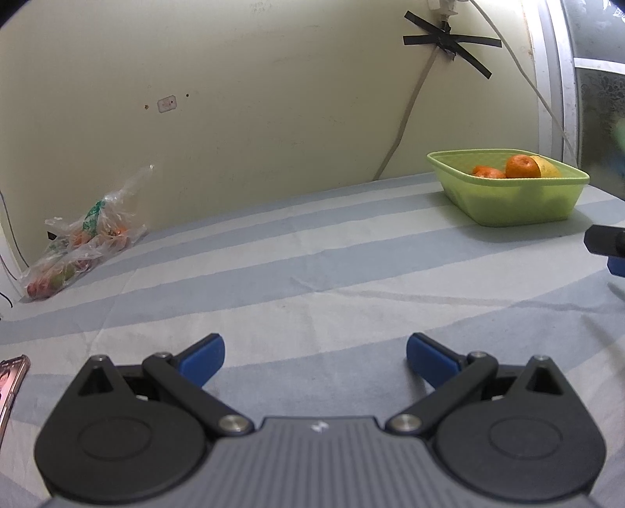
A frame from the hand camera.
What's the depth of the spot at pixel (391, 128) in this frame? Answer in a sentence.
The distance from the camera to the spot at pixel (391, 128) is 46.8 cm.

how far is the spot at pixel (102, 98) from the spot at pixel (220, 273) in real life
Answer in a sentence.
The vector from the spot at pixel (220, 273) to the spot at pixel (102, 98) has a length of 44.0 cm.

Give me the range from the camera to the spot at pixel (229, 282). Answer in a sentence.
The distance from the camera to the spot at pixel (229, 282) is 26.0 cm.

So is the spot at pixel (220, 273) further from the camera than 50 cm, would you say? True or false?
false

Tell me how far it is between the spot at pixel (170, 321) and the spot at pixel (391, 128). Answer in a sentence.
Between the spot at pixel (170, 321) and the spot at pixel (391, 128), the distance is 46.4 cm.

